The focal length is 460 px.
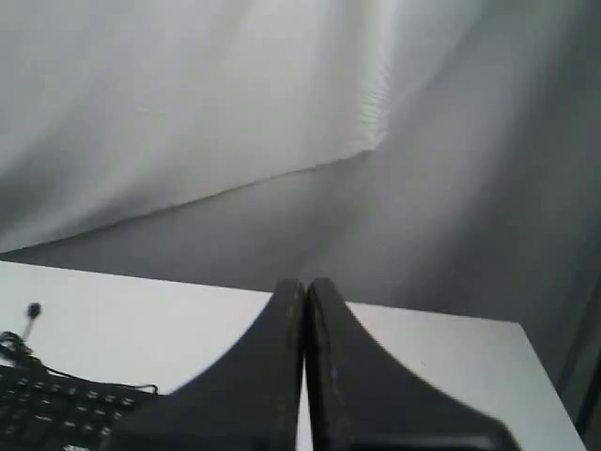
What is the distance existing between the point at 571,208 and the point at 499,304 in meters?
0.244

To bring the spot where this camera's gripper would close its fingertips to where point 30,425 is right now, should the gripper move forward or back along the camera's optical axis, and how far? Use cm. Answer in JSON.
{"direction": "forward", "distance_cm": 33.0}

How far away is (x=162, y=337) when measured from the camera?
619 mm

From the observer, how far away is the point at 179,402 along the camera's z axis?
0.201ft

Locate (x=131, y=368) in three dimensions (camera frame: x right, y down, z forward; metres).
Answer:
(-0.202, 0.194, 0.561)

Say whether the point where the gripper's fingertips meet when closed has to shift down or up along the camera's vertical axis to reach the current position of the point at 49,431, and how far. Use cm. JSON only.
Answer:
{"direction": "down", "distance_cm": 18.1}

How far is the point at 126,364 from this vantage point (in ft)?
1.859

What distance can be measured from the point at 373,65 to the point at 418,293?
1.585ft

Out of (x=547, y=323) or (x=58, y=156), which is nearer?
(x=58, y=156)

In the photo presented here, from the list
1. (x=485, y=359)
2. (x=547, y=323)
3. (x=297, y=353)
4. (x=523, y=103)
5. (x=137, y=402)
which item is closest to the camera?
(x=297, y=353)

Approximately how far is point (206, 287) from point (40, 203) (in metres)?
0.463

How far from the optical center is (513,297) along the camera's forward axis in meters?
0.974

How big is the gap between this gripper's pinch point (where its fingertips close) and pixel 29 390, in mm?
492

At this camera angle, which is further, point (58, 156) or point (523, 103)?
point (58, 156)

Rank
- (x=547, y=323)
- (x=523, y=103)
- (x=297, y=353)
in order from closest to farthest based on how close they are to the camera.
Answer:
(x=297, y=353) → (x=523, y=103) → (x=547, y=323)

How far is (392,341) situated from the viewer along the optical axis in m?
0.654

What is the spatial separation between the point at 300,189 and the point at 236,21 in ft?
1.086

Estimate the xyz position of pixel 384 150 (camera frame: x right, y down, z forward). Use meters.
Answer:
(0.161, -0.108, 0.882)

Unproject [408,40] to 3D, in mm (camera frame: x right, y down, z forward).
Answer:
(188, -287, 802)

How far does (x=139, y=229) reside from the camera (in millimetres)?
980

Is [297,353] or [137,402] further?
[137,402]

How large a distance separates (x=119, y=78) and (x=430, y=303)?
0.769 metres

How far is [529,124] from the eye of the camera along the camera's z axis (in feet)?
2.750

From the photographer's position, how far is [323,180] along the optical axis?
3.009ft

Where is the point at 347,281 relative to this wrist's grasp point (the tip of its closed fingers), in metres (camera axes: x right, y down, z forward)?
(0.102, 0.126, 0.878)

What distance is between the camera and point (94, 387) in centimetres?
50.0

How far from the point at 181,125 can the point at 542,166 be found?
0.682 metres
